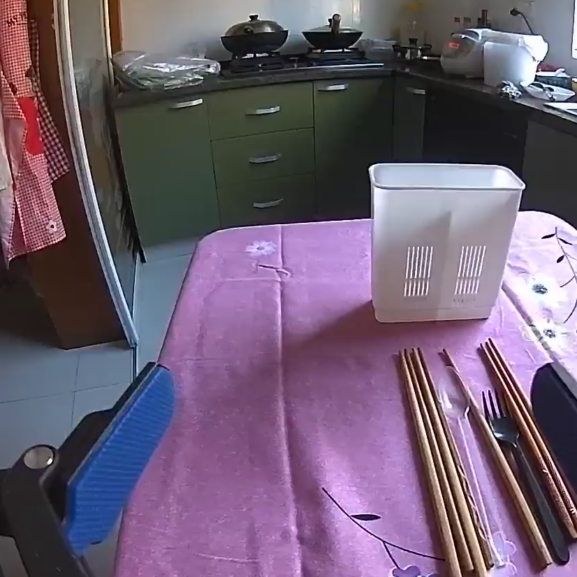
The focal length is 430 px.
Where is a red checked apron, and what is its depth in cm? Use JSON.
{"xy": [20, 126], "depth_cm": 88.2}
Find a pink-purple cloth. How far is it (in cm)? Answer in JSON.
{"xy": [327, 419], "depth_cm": 34.8}
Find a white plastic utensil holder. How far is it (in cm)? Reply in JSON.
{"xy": [446, 244], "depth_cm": 40.6}
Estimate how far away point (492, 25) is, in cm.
190.3
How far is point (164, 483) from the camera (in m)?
0.280
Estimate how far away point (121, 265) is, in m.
1.469
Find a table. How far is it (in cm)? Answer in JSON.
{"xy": [230, 489], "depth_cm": 28.3}
